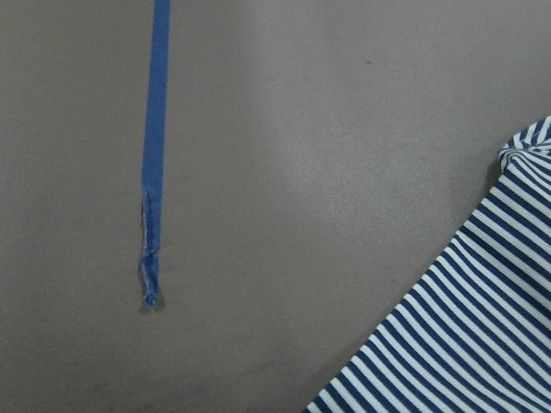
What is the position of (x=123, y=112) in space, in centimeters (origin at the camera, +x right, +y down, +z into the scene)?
(-8.0, -4.9, 22.5)

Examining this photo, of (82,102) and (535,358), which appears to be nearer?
(535,358)

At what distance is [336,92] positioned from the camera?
0.796 feet

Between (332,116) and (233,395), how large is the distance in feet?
0.48

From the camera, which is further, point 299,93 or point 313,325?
point 299,93

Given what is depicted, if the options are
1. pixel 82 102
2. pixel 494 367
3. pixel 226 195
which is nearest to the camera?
pixel 494 367

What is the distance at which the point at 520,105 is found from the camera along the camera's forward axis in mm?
248

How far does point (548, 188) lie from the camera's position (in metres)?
0.20

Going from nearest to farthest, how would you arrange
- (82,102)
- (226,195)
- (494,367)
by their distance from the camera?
(494,367) → (226,195) → (82,102)

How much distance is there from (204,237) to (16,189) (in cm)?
9.2

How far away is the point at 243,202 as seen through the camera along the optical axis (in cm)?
20.3

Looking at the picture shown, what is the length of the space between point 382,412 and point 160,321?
0.303ft

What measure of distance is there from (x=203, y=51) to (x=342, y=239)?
0.455ft

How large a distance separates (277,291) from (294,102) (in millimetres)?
108

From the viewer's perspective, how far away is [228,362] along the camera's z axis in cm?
16.8

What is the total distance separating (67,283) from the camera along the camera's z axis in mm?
179

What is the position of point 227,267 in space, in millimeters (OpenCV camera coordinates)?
(-21, 27, 187)

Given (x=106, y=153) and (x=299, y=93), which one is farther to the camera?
(x=299, y=93)

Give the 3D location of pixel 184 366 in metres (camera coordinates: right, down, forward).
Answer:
(-0.035, 0.062, 0.166)

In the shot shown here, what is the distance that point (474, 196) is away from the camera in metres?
0.22

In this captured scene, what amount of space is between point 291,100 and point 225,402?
0.510 ft

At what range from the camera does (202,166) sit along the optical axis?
212mm

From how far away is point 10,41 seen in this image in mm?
245
